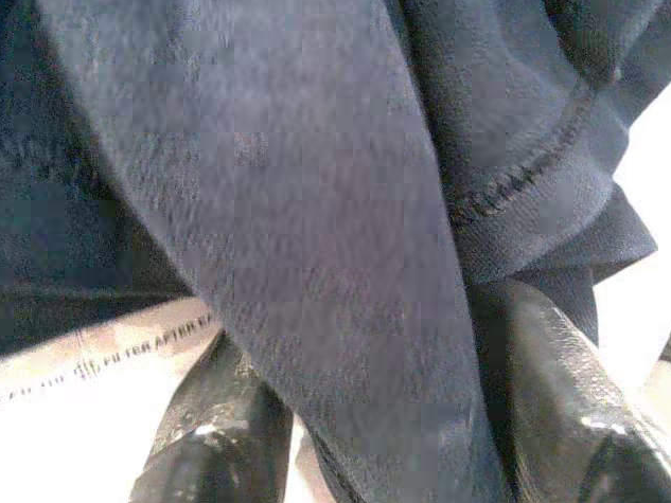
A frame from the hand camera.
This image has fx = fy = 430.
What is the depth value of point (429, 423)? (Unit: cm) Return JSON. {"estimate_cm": 6.0}
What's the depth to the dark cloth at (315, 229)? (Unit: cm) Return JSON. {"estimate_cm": 5.5}
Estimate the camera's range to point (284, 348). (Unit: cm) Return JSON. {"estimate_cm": 5.6}
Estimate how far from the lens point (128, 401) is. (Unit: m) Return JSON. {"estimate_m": 0.103}
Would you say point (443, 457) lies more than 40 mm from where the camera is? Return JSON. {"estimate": true}
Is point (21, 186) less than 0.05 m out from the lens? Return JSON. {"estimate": false}
